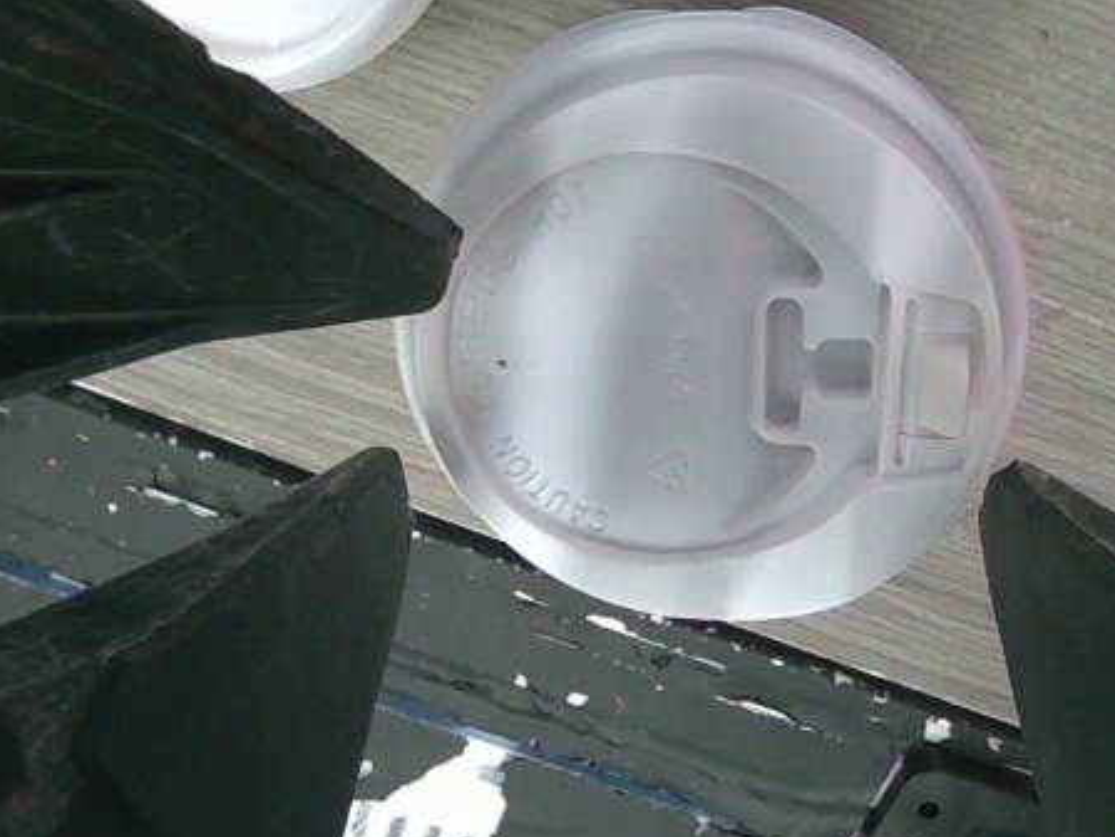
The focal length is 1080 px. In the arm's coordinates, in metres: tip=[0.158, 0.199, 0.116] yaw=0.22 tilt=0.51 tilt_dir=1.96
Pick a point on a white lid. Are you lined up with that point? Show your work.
White lid: at (708, 361)
Spot straight below the gripper: (692, 478)
Offset right in the image ≈ 0.002 m
Offset up in the image ≈ 0.019 m
Image right, in the arm's axes = (cos(yaw), sin(yaw)) = (cos(0.22), sin(0.22)) = (0.976, 0.218)
Image up, in the arm's axes = (-sin(yaw), cos(yaw)) = (-0.218, 0.976)
Move = offset right · image right + offset up · image up = 0.002 · (0.976, 0.218) + 0.019 · (-0.218, 0.976) = (-0.002, 0.019) m
Goal = tip + move = (0.158, 0.199) + (-0.002, 0.019) = (0.156, 0.218) m
Distance to move = √((-0.002)² + 0.019²) = 0.019 m
Lined up (within 0.02 m)? 0.019 < 0.02, so yes
